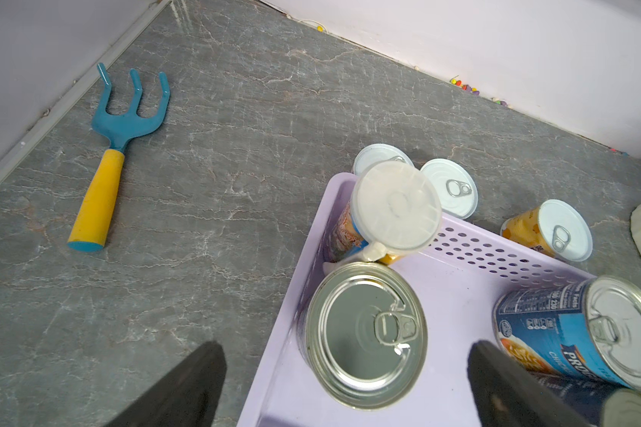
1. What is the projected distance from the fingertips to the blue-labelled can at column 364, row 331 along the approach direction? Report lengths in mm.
50 mm ahead.
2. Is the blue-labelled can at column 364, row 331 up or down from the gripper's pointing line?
Shift down.
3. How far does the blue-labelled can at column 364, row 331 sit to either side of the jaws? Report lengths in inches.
0.6 in right, approximately.
